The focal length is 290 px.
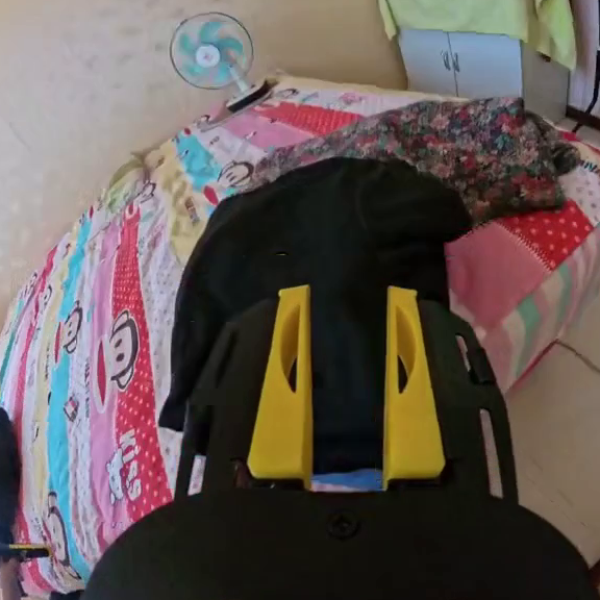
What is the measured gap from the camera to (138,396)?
537 millimetres

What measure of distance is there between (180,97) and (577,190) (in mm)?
1953

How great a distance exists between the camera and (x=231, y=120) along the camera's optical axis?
1267 millimetres

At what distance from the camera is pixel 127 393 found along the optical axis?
22.05 inches

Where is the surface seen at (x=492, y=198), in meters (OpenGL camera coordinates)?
(0.297, 0.162, -0.377)

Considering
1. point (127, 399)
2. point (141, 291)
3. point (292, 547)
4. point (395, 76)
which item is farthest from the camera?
point (395, 76)

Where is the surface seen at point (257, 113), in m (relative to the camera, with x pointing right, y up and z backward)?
(-0.211, 0.823, -1.152)

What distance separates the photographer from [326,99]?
35.62 inches

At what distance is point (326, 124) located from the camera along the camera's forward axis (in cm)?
77.9

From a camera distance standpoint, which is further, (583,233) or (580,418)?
(580,418)

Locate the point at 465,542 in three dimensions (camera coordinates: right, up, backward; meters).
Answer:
(0.028, -0.045, -0.037)

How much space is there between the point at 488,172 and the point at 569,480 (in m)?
1.043

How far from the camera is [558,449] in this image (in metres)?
0.672

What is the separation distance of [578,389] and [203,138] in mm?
1968

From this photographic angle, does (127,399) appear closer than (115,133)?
Yes

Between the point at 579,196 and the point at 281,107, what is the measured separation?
3.584 feet

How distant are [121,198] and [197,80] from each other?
724mm

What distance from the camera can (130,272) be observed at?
827 mm

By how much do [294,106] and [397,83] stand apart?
1.500 metres

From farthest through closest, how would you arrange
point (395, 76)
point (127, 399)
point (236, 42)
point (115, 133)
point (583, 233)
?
1. point (395, 76)
2. point (115, 133)
3. point (236, 42)
4. point (127, 399)
5. point (583, 233)

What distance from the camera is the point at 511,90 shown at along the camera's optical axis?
1113mm

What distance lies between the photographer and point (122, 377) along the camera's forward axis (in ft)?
1.969

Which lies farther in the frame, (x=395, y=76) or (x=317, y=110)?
(x=395, y=76)
